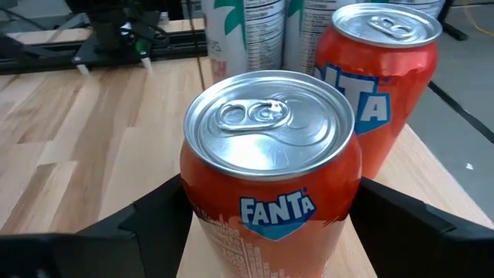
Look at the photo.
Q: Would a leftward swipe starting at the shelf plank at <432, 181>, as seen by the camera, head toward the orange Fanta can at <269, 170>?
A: Yes.
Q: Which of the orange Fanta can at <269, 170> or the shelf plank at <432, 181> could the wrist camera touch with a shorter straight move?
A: The orange Fanta can.
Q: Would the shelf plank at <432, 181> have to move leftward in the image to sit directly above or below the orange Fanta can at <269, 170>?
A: Yes.
